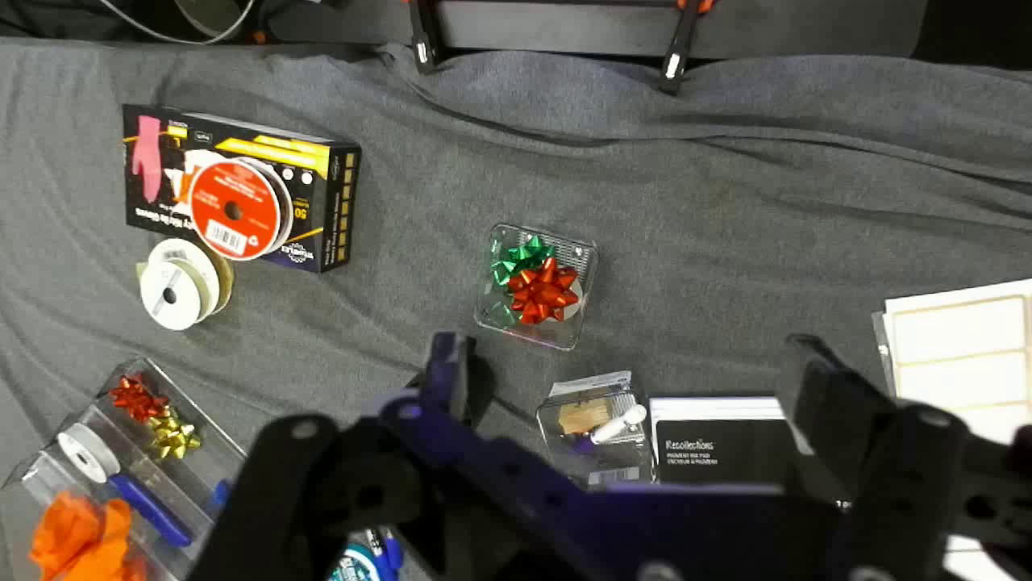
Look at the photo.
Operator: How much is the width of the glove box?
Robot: approximately 132 mm
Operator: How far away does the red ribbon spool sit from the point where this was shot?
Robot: approximately 585 mm
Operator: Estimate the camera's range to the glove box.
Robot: approximately 622 mm
